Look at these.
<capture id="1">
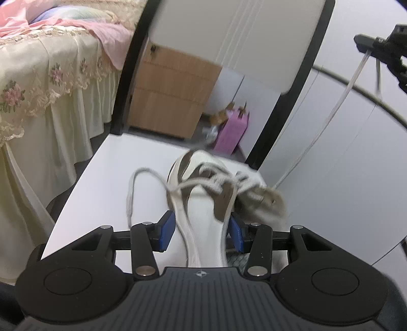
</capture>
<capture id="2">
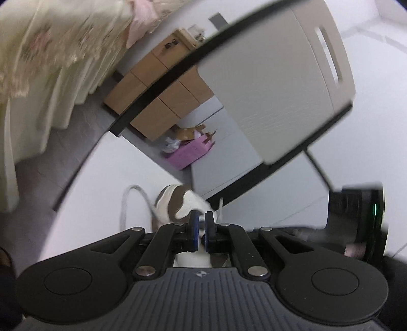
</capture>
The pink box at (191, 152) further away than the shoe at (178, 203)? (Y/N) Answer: Y
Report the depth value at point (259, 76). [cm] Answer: 31.3 cm
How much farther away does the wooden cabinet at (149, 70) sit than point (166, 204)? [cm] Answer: 52.4 cm
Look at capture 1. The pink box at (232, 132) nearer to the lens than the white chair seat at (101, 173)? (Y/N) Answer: N
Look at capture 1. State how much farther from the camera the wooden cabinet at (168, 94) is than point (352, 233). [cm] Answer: 51.2 cm
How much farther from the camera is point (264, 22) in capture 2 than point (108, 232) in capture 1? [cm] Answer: 16.5 cm
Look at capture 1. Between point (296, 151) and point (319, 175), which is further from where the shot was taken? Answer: Point (296, 151)
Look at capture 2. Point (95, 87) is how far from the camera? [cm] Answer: 69.3 cm
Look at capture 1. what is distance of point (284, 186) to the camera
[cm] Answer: 79.0 cm
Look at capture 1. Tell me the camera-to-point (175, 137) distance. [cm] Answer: 118.2 cm
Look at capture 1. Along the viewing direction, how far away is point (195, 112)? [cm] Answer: 104.1 cm
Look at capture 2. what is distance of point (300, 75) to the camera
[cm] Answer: 31.9 cm
